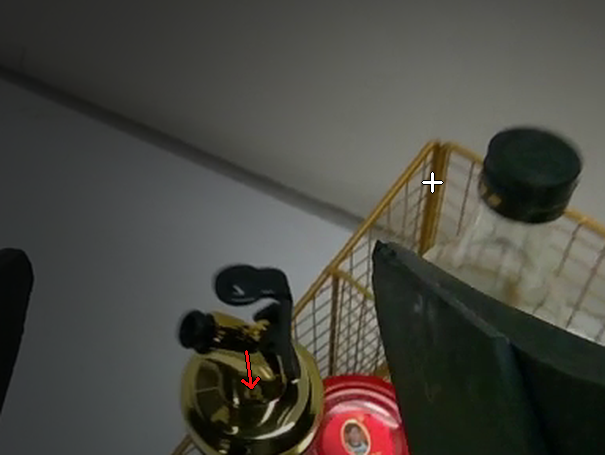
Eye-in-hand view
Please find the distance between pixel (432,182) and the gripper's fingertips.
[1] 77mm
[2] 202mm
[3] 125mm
[2] 202mm
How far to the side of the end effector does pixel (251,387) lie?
right 12mm
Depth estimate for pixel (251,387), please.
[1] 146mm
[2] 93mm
[1] 146mm
